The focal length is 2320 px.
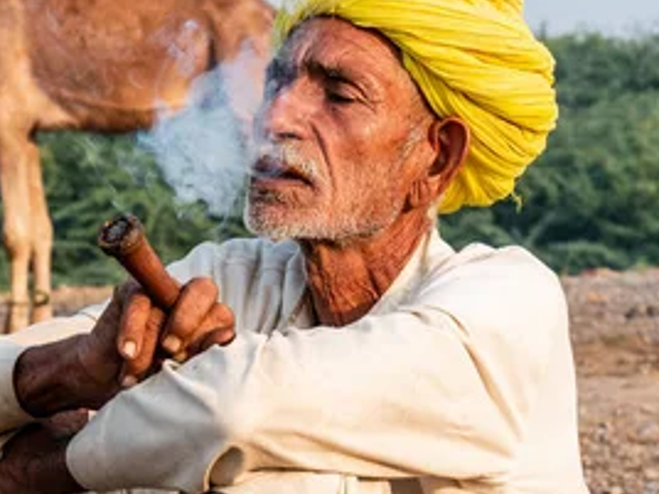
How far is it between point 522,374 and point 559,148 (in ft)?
69.5

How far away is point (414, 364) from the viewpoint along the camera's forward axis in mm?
2861

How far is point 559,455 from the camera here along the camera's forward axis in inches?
123

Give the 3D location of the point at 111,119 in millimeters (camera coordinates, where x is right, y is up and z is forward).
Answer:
(-1252, 736, 13290)

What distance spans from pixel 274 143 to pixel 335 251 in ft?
0.59

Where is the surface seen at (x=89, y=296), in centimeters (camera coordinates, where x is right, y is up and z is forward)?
(-188, -39, 1813)

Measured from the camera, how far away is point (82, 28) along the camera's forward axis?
13276 mm

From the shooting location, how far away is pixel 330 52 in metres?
3.20

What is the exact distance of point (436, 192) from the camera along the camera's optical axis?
331 cm

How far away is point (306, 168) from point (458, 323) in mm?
363

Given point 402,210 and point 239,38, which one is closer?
point 402,210

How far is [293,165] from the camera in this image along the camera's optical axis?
10.4 ft

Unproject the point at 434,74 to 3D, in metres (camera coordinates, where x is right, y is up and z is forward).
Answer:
(0.14, 0.24, 3.18)

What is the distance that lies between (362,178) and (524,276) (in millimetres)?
273

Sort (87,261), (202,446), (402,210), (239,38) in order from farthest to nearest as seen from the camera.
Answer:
(87,261) > (239,38) > (402,210) > (202,446)

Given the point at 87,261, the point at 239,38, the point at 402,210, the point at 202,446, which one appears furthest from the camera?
the point at 87,261

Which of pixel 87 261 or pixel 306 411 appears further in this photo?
pixel 87 261

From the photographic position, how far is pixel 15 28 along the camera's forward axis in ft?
43.7

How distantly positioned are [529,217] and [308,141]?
2090 cm

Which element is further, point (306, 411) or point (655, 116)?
point (655, 116)

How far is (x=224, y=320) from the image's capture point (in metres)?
3.00

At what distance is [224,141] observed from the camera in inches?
138

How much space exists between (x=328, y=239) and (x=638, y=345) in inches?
373
